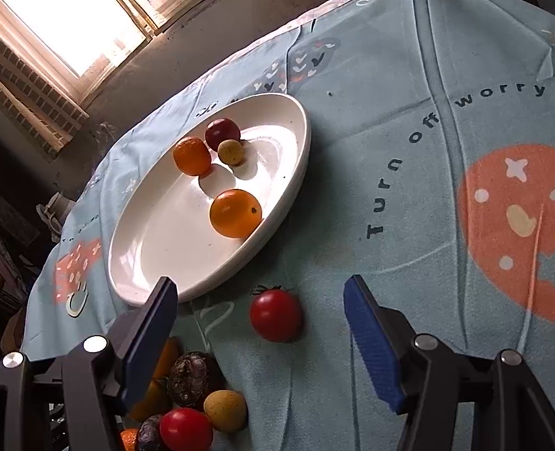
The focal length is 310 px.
Operator: Determine whether the spot at (220,259) or the lone tomato @ (276,315) is closer to the camera.
[1] the spot at (220,259)
[2] the lone tomato @ (276,315)
Robot: [2] the lone tomato @ (276,315)
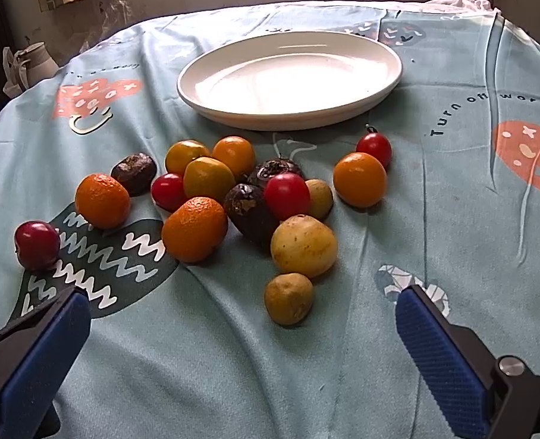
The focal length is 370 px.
Operator: Determine whether the empty white plate @ (289,78) or the dark red plum @ (37,244) is closer to the camera.
[1] the empty white plate
[2] the dark red plum
Robot: [2] the dark red plum
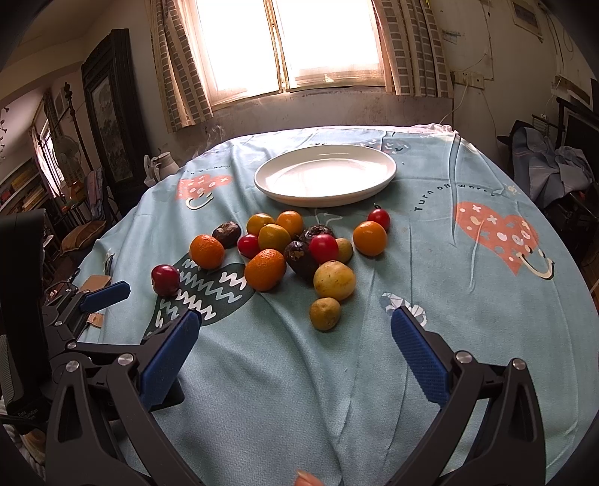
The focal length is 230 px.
Operator: Determine whether the plate @ (324,174) or the cloth @ (374,374) is closer to the camera.
[1] the plate
[2] the cloth
Robot: [2] the cloth
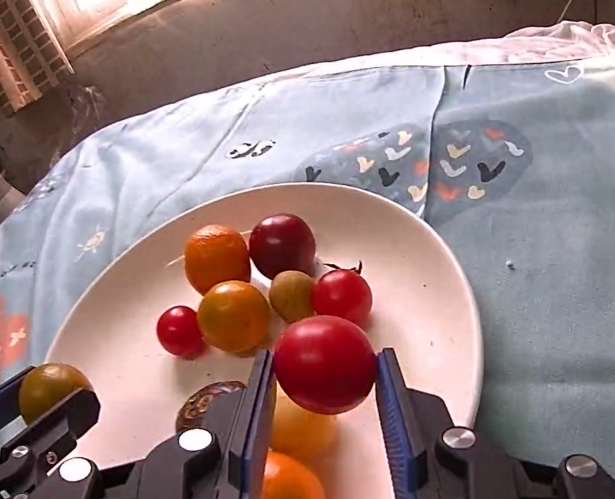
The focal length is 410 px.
Operator: Determine whether the plate @ (428,289) or the red tomato @ (326,364) is closer to the camera.
[1] the red tomato
[2] the plate
Robot: [1] the red tomato
